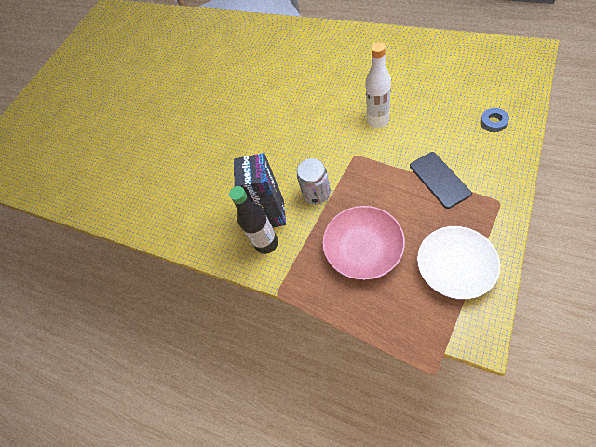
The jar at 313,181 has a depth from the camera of 88 cm.
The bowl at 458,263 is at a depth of 84 cm.
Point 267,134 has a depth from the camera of 111 cm.
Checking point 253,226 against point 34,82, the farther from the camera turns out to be point 34,82.
